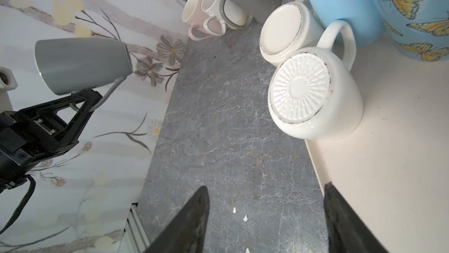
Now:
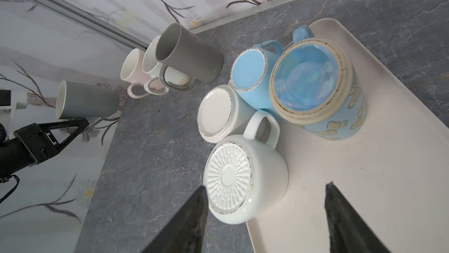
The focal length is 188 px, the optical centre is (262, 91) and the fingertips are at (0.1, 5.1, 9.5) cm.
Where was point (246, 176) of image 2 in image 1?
[322, 84]
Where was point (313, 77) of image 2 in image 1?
out of view
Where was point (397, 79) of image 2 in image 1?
out of view
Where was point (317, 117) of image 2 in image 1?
out of view
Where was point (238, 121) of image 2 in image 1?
[308, 37]
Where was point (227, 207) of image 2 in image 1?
[298, 117]
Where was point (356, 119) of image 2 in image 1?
out of view
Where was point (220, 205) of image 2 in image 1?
[289, 116]
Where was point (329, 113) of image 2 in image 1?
out of view
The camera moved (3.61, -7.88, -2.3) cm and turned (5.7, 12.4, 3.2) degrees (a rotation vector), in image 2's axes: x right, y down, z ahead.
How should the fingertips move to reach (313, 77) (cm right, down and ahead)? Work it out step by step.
In image 1: out of view, so can't triangulate
Depth by eye ≈ 17.2 cm
Right of the camera = (x - centre x) × depth / focal length = (313 - 262) × 17.2 / 188 = 4.7 cm
Down from the camera = (y - centre y) × depth / focal length = (77 - 91) × 17.2 / 188 = -1.3 cm
From the fingertips = (right, down, depth) - fingertips = (4.7, -1.3, 17.2) - (0.1, 5.1, 9.5) = (4.6, -6.4, 7.7) cm
Would the fingertips close on that exact spot? no
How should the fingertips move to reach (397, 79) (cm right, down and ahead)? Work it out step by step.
In image 1: out of view, so can't triangulate
Depth by eye ≈ 22.5 cm
Right of the camera = (x - centre x) × depth / focal length = (397 - 262) × 22.5 / 188 = 16.2 cm
Down from the camera = (y - centre y) × depth / focal length = (79 - 91) × 22.5 / 188 = -1.4 cm
From the fingertips = (right, down, depth) - fingertips = (16.2, -1.4, 22.5) - (0.1, 5.1, 9.5) = (16.1, -6.5, 13.0) cm
Would the fingertips close on that exact spot? no
